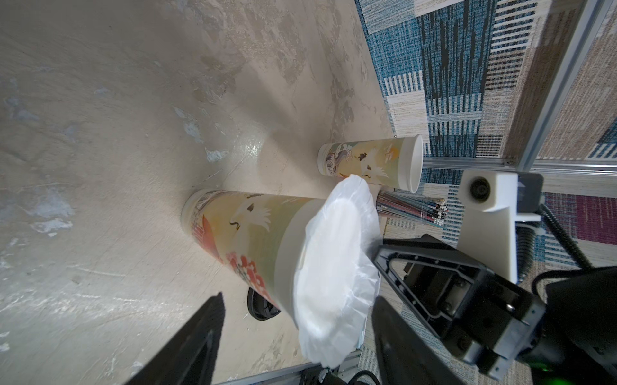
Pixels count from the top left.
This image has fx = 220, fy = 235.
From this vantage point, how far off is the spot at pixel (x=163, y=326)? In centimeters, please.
approx. 22.5 centimeters
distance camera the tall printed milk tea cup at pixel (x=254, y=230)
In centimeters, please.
approx. 14.1 centimeters
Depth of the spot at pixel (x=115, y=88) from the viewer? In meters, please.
approx. 0.179 meters
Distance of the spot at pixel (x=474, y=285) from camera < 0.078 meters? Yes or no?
no
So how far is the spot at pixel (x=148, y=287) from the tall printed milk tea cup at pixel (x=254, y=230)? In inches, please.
approx. 6.0 inches
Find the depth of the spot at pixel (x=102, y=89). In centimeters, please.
approx. 17.3 centimeters
